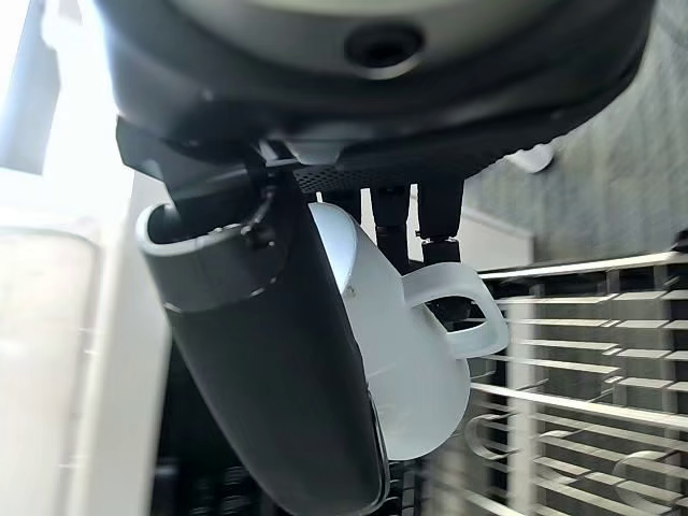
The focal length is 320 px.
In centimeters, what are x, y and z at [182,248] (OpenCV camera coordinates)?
(-3.1, -0.4, 6.3)

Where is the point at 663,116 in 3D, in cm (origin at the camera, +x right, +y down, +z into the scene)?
(57.4, -27.3, 57.7)

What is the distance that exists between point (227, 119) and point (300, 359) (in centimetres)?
5.2

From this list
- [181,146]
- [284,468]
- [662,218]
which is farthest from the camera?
[662,218]

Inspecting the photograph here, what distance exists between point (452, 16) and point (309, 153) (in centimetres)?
3.0

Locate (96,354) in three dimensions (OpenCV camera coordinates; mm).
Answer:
(-174, 60, 231)

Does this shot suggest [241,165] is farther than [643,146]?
No

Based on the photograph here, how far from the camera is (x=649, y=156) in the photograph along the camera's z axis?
58.7 cm

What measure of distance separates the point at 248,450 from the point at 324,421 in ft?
0.07

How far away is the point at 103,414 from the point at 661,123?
89.4 cm

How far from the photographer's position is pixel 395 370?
12.2 centimetres

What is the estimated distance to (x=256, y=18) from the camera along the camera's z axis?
0.04 m

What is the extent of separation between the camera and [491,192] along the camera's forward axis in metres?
0.82

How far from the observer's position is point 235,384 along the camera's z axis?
76mm

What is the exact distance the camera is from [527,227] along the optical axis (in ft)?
2.44

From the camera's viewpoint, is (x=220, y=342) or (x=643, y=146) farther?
(x=643, y=146)

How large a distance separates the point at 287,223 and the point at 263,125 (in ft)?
0.06

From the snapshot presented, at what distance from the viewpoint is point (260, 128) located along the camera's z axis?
0.06 metres

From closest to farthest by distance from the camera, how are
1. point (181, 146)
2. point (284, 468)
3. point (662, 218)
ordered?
point (181, 146)
point (284, 468)
point (662, 218)

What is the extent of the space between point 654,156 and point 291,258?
0.79m

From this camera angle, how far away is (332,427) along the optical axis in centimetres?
8.5

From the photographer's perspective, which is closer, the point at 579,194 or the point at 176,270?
the point at 176,270

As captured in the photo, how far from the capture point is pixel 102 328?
234 mm
